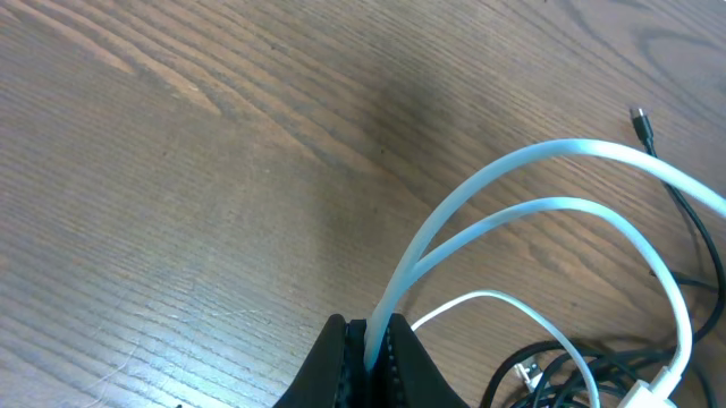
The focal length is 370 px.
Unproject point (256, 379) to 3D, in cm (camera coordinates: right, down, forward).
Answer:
(-6.6, 10.5, 22.0)

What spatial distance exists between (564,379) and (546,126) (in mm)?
193

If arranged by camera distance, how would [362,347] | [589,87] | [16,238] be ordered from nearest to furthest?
[362,347] → [16,238] → [589,87]

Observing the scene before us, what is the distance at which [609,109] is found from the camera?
0.32 m

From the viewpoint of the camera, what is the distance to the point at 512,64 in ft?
1.00

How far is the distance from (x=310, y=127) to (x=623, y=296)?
10.70 inches

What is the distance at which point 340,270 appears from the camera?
243 mm

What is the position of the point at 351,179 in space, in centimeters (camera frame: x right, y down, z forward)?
(-1.1, -1.7, 25.7)

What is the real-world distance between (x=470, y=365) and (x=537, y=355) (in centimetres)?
5.2

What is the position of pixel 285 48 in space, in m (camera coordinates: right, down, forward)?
(-0.059, -0.114, 0.266)

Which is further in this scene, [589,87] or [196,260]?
[589,87]

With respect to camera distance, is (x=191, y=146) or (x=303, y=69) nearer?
(x=191, y=146)

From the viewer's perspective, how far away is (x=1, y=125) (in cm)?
21.8

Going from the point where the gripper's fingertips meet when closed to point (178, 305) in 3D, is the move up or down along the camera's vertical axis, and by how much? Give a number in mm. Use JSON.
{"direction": "down", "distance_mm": 27}

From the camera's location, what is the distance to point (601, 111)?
0.32 m

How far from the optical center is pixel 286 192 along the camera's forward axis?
0.25 m

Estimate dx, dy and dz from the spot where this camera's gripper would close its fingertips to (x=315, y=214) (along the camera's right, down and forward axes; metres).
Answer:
(-0.033, -0.027, 0.152)

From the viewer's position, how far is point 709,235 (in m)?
0.31

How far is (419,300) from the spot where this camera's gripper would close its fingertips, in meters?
0.16

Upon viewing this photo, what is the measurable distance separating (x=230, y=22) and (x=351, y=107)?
0.344ft

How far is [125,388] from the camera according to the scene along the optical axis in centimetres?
20.5

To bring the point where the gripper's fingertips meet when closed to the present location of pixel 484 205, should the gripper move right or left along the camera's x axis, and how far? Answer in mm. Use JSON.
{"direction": "right", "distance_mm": 89}

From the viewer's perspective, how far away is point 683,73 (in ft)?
1.14

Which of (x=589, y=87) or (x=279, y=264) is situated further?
(x=589, y=87)

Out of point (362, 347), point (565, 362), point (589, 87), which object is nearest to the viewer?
point (362, 347)

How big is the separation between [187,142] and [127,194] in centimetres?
4.8

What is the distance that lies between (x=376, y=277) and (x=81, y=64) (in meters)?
0.24
